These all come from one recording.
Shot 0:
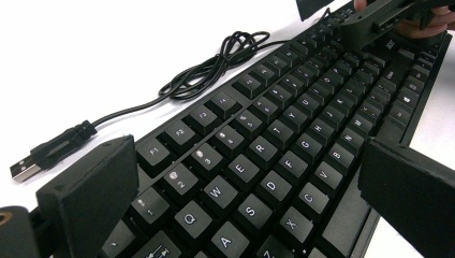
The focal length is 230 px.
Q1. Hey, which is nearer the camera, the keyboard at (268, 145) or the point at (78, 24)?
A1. The keyboard at (268, 145)

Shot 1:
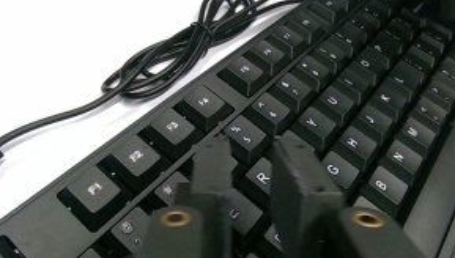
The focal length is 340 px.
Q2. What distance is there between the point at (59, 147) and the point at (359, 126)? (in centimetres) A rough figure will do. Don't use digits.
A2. Thirteen centimetres

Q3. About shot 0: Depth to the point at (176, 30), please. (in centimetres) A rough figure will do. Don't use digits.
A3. Twenty-four centimetres

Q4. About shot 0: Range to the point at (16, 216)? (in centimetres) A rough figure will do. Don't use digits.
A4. Five centimetres

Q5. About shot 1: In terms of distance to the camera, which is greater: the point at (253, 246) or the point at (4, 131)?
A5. The point at (4, 131)

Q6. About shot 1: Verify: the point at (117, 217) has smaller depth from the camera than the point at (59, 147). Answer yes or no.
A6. Yes

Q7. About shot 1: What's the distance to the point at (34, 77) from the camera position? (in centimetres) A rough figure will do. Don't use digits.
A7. Seventeen centimetres

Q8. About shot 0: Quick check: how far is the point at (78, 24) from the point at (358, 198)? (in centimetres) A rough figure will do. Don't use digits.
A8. Twenty-eight centimetres

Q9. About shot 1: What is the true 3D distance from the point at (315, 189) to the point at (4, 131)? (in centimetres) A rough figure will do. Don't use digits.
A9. Fourteen centimetres

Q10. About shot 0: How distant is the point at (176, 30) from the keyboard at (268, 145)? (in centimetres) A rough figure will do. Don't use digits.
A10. Seventeen centimetres

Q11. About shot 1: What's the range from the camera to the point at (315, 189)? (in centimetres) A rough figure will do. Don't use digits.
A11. Seven centimetres

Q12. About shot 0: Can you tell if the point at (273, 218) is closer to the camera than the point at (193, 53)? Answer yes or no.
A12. Yes

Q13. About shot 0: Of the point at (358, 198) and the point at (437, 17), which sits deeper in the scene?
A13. The point at (437, 17)

